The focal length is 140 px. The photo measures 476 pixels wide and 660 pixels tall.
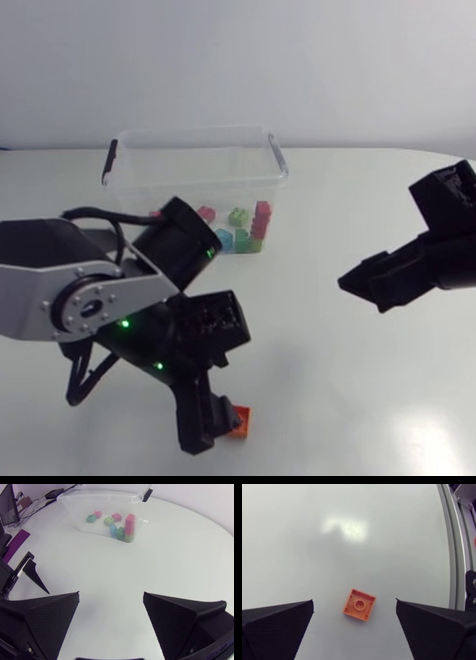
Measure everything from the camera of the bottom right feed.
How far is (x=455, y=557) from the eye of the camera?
207mm

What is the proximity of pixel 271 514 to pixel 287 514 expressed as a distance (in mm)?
35

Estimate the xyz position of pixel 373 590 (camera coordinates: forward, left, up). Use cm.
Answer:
(19.3, -2.0, -2.5)

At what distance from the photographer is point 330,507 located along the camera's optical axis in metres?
0.22

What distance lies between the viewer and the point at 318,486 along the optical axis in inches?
9.23

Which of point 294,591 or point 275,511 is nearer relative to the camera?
point 294,591

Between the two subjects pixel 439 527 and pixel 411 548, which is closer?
pixel 411 548

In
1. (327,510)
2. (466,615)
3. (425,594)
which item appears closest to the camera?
(466,615)

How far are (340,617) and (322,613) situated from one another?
24 millimetres

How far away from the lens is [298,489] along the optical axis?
22.9 centimetres

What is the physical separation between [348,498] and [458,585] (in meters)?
0.24

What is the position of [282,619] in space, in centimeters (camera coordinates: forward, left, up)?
(6.0, 3.8, -2.4)

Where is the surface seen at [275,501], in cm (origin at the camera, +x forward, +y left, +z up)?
(21.8, 16.3, 13.9)

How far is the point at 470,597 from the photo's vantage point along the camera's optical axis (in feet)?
0.52

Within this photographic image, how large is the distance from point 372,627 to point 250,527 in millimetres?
273

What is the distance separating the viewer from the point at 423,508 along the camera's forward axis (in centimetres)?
24.6

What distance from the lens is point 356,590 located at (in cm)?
17.0

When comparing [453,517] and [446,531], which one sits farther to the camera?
[446,531]

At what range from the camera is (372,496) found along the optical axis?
238 millimetres

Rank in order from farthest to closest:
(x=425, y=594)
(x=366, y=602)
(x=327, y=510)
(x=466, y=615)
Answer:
(x=327, y=510)
(x=425, y=594)
(x=366, y=602)
(x=466, y=615)

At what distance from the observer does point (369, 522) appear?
0.22 metres

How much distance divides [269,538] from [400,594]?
0.23 m
